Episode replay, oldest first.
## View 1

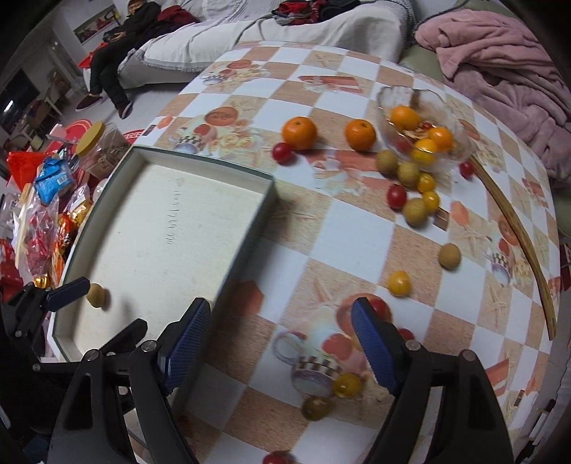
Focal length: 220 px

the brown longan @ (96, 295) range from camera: 0.174 m.
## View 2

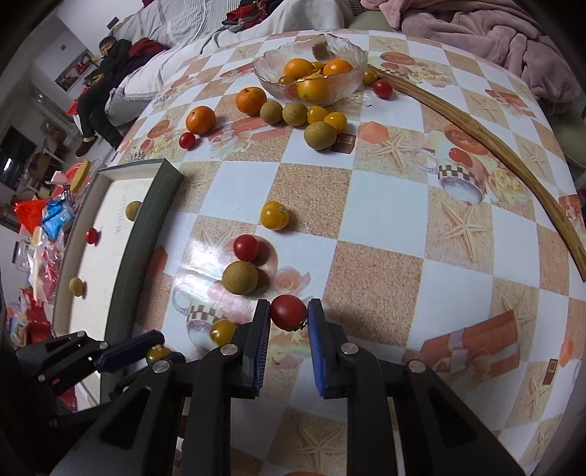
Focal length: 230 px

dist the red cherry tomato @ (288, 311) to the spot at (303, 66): 0.264 m.
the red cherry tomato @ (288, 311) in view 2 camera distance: 0.115 m.
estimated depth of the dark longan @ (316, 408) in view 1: 0.134 m.
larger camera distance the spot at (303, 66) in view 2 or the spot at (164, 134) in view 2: The spot at (164, 134) in view 2.
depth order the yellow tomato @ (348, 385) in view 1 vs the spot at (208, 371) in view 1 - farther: The spot at (208, 371) in view 1.
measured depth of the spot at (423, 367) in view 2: 0.063 m.
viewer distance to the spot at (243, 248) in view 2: 0.161 m.
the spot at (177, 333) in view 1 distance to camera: 0.078 m.
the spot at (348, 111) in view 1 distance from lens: 0.243 m.
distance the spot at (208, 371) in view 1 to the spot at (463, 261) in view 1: 0.275 m.
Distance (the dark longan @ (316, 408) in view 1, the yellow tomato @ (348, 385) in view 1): 0.031 m.
